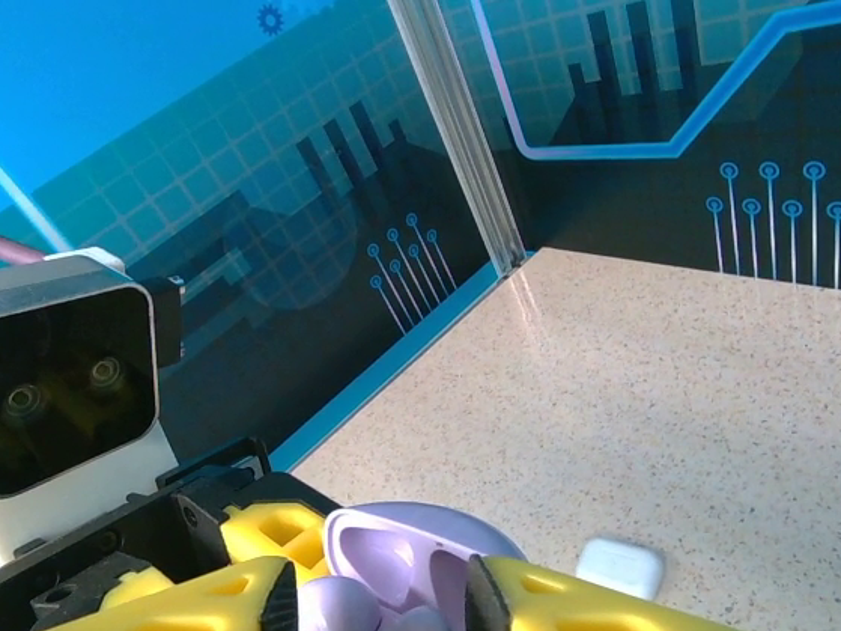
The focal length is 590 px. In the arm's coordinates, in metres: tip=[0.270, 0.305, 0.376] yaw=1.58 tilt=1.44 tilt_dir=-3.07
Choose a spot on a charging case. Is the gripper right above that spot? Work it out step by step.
Charging case: at (408, 550)
Going straight down, the gripper lands at: (411, 626)
Offset right in the picture ≈ 0.001 m
Offset up in the picture ≈ 0.016 m
Picture right, in the arm's axes = (cos(yaw), sin(yaw)) = (cos(1.58), sin(1.58)) = (-0.009, 1.000)
Picture up, in the arm's axes = (-sin(yaw), cos(yaw)) = (-1.000, -0.009)
Move = offset right × picture right + offset up × picture up = 0.001 × (-0.009, 1.000) + 0.016 × (-1.000, -0.009) = (-0.016, 0.001) m
Goal = tip + move = (0.270, 0.305) + (-0.016, 0.001) = (0.254, 0.306) m
Length of the move = √((-0.016)² + 0.001²) = 0.016 m
Lined up (within 0.02 m)? 0.016 < 0.02, so yes
